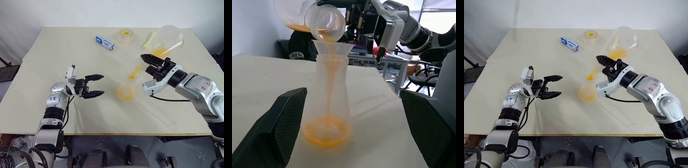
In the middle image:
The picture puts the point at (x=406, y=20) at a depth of 29 centimetres.
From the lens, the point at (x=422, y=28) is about 32 centimetres away.
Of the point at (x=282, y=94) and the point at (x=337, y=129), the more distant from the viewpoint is the point at (x=337, y=129).
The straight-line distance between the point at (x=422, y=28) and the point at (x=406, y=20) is 6 centimetres.
